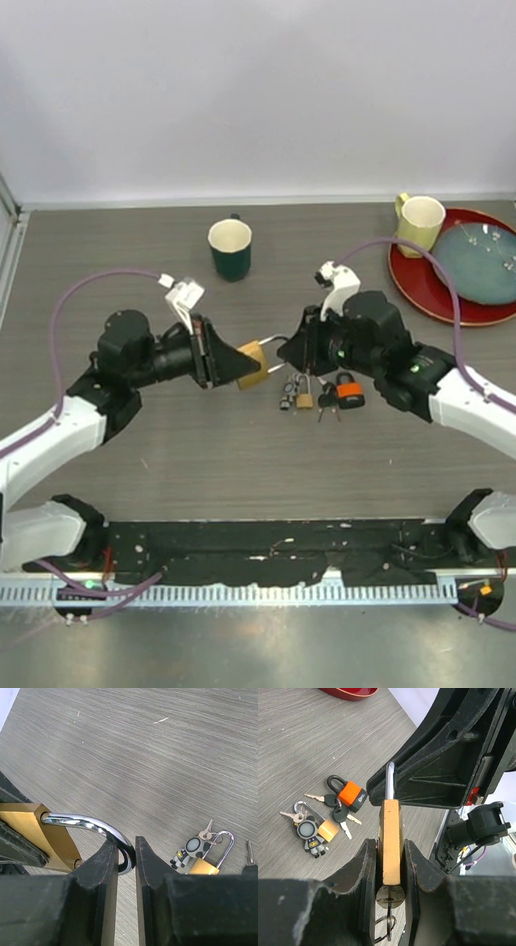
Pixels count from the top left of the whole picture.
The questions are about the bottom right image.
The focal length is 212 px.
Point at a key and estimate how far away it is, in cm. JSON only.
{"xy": [390, 897], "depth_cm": 11.1}
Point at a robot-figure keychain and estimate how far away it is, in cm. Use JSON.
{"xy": [312, 839], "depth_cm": 28.7}
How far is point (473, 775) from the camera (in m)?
0.17
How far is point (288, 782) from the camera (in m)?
0.31
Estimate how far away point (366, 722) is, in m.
0.50
